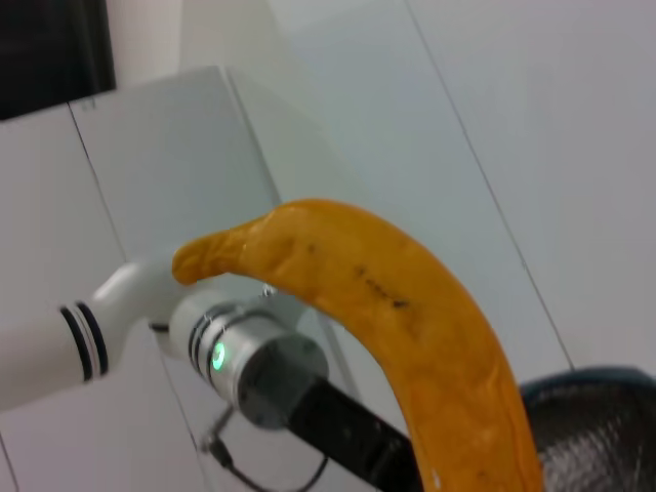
- Relative to the camera, is the point at (51,256) nearer than the point at (425,44)? Answer in JSON.
- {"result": false}
- Would you say the point at (537,223) sits under 60 in away from the camera? Answer in JSON.
- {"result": true}
- Which one is more distant from the lens: the point at (182,219) or the point at (312,162)? Answer in JSON.
- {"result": "point at (182,219)"}
- what is distance between the point at (312,162) and the point at (425,44)
In inches, please. A rough figure will do. Answer in JSON.
- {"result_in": 18}
- depth of the point at (591,311)
In inches, please. A rough figure will do. Answer in JSON.
- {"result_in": 23}
- Need depth of the point at (273,149) from the camera. In inches, please. A rough figure will do. Answer in JSON.
- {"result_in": 51}
- Between the point at (537,223) and the point at (591,311), what's the distance, in inches? A rough figure will do. Answer in JSON.
- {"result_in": 4}
